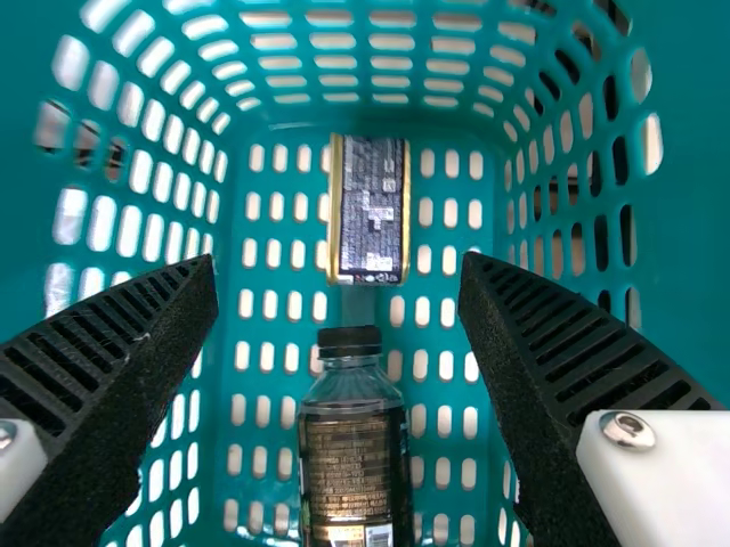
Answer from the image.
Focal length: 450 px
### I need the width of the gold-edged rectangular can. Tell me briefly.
Maybe 4.8 cm.

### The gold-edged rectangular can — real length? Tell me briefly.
9.1 cm, roughly.

